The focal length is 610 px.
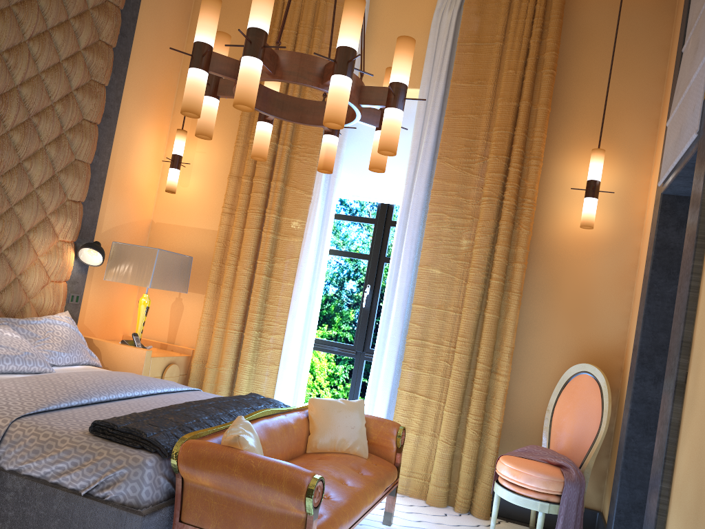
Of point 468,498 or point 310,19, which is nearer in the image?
point 468,498

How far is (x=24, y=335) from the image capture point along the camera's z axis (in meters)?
3.89

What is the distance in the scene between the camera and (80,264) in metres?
4.54

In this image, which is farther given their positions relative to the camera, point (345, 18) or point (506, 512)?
point (506, 512)

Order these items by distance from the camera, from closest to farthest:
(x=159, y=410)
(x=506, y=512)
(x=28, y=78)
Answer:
(x=159, y=410) < (x=28, y=78) < (x=506, y=512)

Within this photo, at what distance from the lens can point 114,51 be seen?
455 centimetres

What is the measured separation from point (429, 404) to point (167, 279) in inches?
85.2

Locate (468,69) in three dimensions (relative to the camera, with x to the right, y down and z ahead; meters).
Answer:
(0.85, -1.52, 4.47)

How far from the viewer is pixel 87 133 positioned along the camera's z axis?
4.35 m

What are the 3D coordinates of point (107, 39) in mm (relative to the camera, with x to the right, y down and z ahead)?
(-1775, -1723, 4426)

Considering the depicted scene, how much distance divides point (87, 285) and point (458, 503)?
3.18 metres

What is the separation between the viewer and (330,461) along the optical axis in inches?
128

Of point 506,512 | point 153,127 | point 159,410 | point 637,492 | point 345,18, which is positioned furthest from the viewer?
point 153,127

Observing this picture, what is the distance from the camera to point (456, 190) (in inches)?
173

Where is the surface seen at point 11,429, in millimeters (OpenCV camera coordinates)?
(-1424, 635, 2549)

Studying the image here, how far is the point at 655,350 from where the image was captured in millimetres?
3322

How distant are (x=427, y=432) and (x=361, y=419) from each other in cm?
90

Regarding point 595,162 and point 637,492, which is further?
point 595,162

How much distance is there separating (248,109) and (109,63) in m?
2.54

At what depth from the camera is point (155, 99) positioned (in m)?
5.15

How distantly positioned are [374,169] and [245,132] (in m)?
2.14

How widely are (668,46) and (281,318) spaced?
11.1 feet

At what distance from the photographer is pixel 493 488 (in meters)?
3.92
